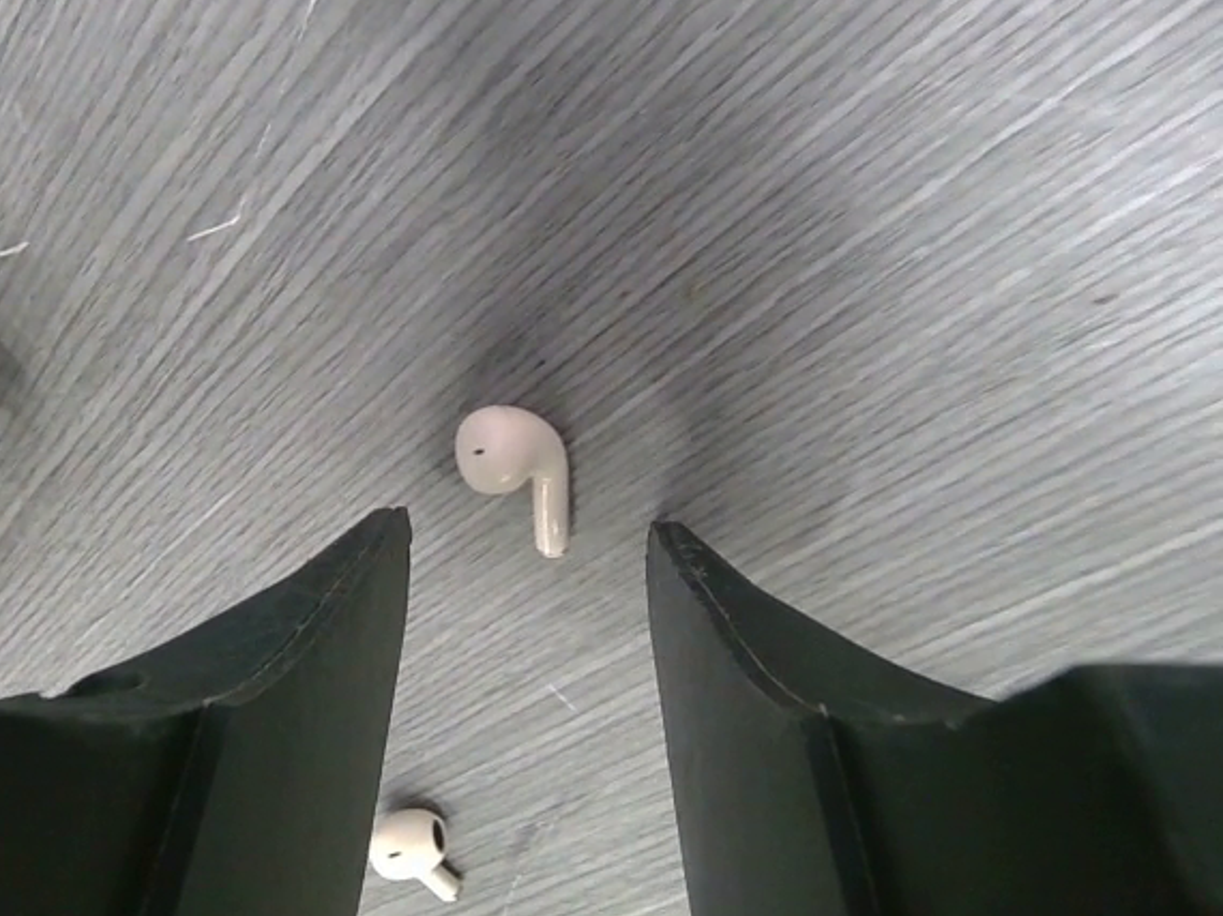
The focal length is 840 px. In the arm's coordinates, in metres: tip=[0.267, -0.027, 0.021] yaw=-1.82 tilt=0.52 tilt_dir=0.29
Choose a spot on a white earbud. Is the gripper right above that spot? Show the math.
White earbud: pixel (410, 837)
Where the gripper would land: (532, 527)
Gap right in the picture ≈ -0.030 m
Gap up in the picture ≈ -0.089 m
Picture right, in the arm's axes = (cos(yaw), sin(yaw)) = (cos(-1.82), sin(-1.82)) = (-0.247, -0.969)
Picture up, in the arm's axes = (-sin(yaw), cos(yaw)) = (0.969, -0.247)
Move = gap right * picture right + gap up * picture up = -0.030 * (-0.247, -0.969) + (-0.089) * (0.969, -0.247) = (-0.079, 0.051) m
Goal = tip + move = (0.267, -0.027) + (-0.079, 0.051) = (0.188, 0.024) m
Distance to move = sqrt((-0.079)^2 + 0.051^2) = 0.094 m
Lined up (within 0.02 m)? 0.094 >= 0.02, so no
